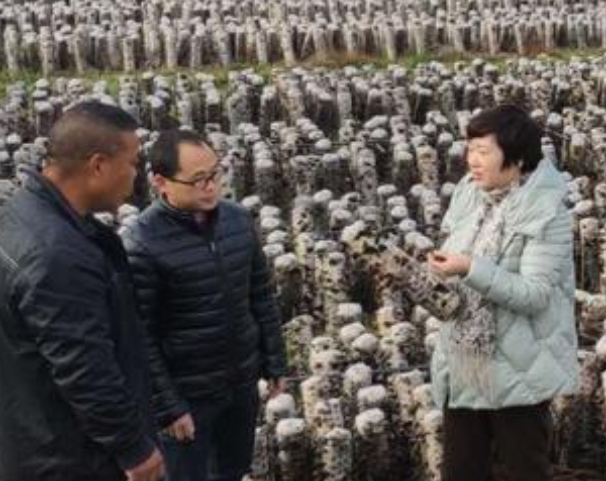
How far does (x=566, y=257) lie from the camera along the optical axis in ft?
13.9

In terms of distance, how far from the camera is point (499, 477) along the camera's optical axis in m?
5.30

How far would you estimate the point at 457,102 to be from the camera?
11041 millimetres

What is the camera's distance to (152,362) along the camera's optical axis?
4223mm

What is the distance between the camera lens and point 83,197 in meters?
3.55

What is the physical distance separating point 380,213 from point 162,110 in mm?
3186

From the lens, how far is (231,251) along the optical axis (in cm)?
434

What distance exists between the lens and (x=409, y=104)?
10.9 metres

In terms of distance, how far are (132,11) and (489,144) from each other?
12.1m

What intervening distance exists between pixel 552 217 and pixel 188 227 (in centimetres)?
123

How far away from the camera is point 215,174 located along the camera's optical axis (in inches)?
165

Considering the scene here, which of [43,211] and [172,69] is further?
[172,69]

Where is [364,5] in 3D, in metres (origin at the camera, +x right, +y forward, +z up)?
(0.78, 15.78, 3.02)

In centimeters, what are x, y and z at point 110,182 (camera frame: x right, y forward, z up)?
(-54, 357, 17)

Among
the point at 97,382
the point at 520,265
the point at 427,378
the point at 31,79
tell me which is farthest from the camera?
the point at 31,79

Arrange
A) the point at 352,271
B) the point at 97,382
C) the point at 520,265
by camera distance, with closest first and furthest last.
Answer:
the point at 97,382
the point at 520,265
the point at 352,271

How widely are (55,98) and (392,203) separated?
4.16m

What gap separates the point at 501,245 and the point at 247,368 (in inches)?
39.4

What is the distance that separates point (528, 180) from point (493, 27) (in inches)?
405

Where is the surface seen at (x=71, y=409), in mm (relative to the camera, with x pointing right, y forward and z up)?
(-630, 3551, -459)

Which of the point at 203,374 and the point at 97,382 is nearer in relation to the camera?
the point at 97,382

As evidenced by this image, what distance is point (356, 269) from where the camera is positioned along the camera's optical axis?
7.32m
